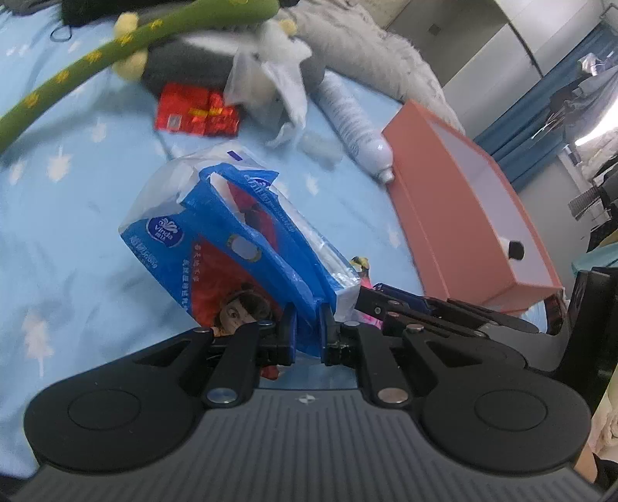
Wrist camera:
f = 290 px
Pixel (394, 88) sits 66.1 centimetres from the camera.
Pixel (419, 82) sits 90.8 centimetres from the camera.
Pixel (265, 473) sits 3.7 centimetres from the camera.
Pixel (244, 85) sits 28.5 centimetres from the camera.
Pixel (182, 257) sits 13.7 centimetres from the camera.
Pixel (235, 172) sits 13.2 centimetres from the camera.
